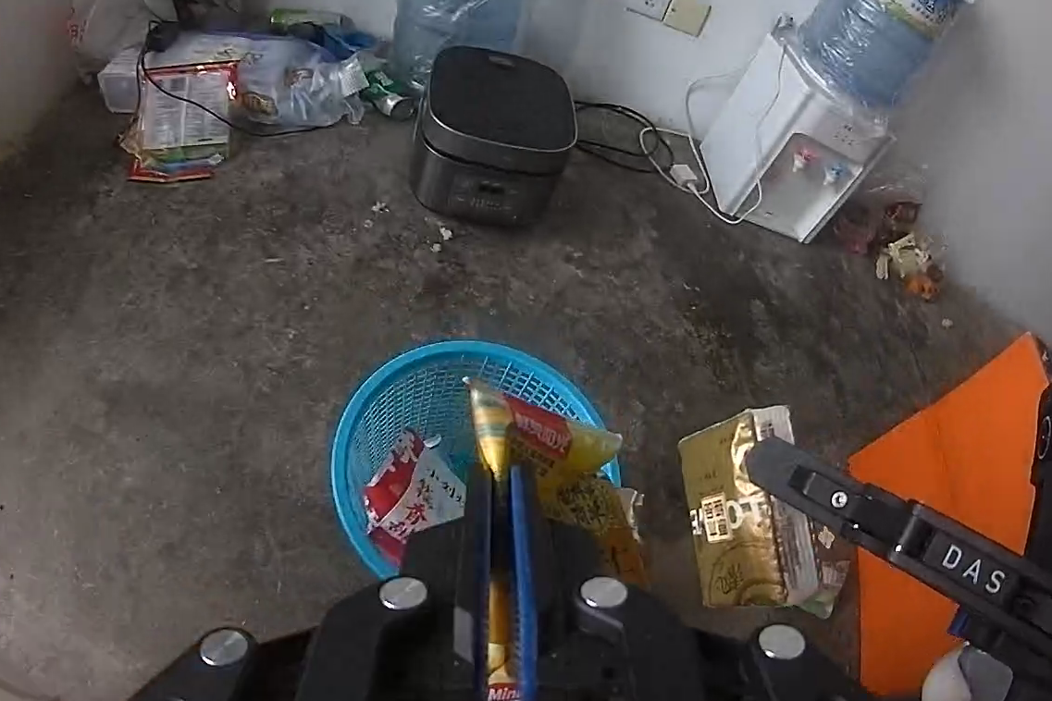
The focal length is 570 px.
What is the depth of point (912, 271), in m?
1.221
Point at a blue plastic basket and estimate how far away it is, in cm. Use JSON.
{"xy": [420, 389], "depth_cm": 55.3}
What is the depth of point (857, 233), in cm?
122.8
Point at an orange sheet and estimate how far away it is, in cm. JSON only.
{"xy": [964, 452], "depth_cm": 61.3}
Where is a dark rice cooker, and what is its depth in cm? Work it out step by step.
Pixel: (497, 118)
Edges: (417, 121), (569, 154)
Span in pixels = sqrt((569 - 417)**2 + (154 - 121)**2) = 156 px
True span ~ 22.5 cm
Depth = focal length * true span / span in pixels = 570 * 22.5 / 156 = 82.2 cm
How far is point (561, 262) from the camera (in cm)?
93.9
